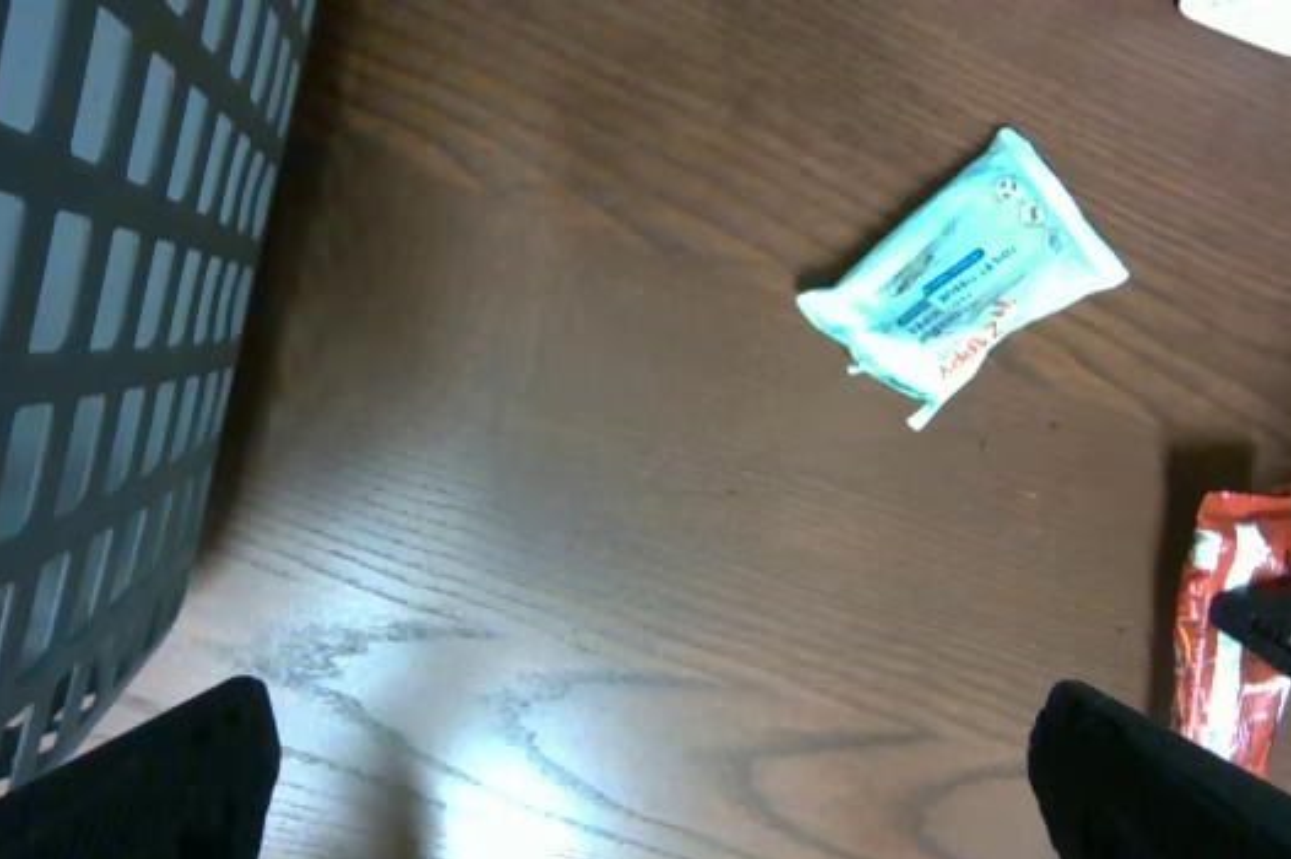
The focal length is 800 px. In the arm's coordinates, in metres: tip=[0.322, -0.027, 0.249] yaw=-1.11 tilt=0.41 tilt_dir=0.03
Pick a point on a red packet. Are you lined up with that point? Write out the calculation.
Red packet: pixel (1250, 536)
Going straight down, the gripper lands at: (541, 469)
Error right in the image: about 0.324 m
Error up in the image: about -0.029 m
Image right, in the arm's axes = (cos(yaw), sin(yaw)) = (cos(-1.11), sin(-1.11)) = (0.445, -0.896)
Image up, in the arm's axes = (-sin(yaw), cos(yaw)) = (0.896, 0.445)
Move = error right * image right + error up * image up = 0.324 * (0.445, -0.896) + (-0.029) * (0.896, 0.445) = (0.118, -0.303) m
Target = tip + move = (0.322, -0.027) + (0.118, -0.303) = (0.440, -0.330) m
Length of the move = sqrt(0.118^2 + (-0.303)^2) = 0.325 m
Lined up (within 0.02 m)? 0.325 >= 0.02, so no
